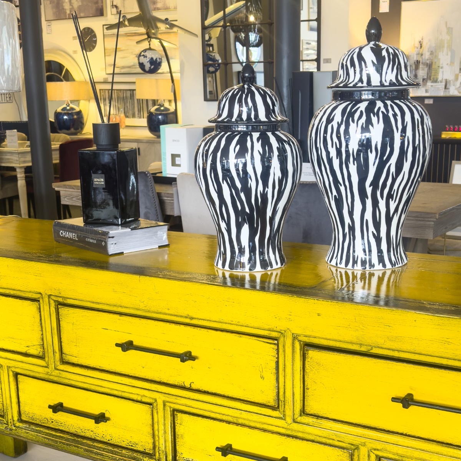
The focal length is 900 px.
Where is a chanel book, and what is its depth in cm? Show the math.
Pixel: (111, 236)
Edges: (53, 234), (167, 237)
Apparent size = sqrt((167 - 53)**2 + (237 - 234)**2) = 114 px
Physical size ~ 30.4 cm
Distance from the camera = focal length * physical size / apparent size = 900 * 30.4 / 114 = 240.0 cm
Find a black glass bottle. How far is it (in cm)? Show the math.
Pixel: (108, 179)
Edges: (105, 123), (112, 224)
Apparent size = sqrt((112 - 105)**2 + (224 - 123)**2) = 101 px
Physical size ~ 26.8 cm
Distance from the camera = focal length * physical size / apparent size = 900 * 26.8 / 101 = 238.8 cm
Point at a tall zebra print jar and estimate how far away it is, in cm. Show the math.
Pixel: (370, 154)
Edges: (365, 268), (376, 19)
Apparent size = sqrt((376 - 365)**2 + (268 - 19)**2) = 249 px
Physical size ~ 57.2 cm
Distance from the camera = focal length * physical size / apparent size = 900 * 57.2 / 249 = 206.7 cm
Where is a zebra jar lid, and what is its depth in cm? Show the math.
Pixel: (373, 64)
Edges: (338, 67), (407, 62)
Apparent size = sqrt((407 - 338)**2 + (67 - 62)**2) = 69 px
Physical size ~ 15.8 cm
Distance from the camera = focal length * physical size / apparent size = 900 * 15.8 / 69 = 206.1 cm
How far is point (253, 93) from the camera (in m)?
2.113
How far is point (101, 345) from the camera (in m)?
2.288
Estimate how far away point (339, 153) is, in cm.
205.7
